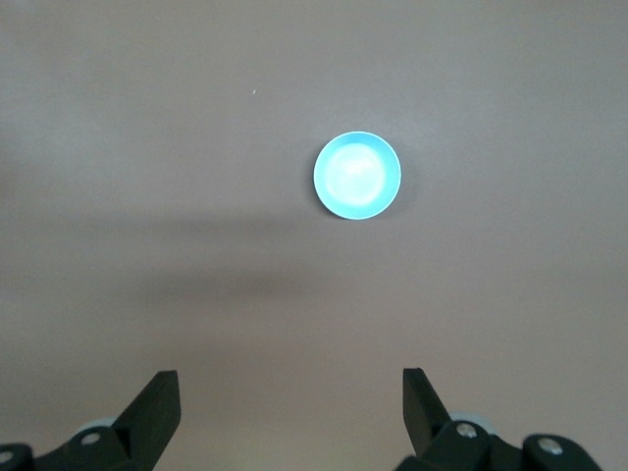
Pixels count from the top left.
the blue bowl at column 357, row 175 left or right of hand: right
in-hand camera vertical offset from the tool axis to the blue bowl (centimeters; use signs: + is up): 10.4
tool tip to the blue bowl along axis (centimeters): 40.8
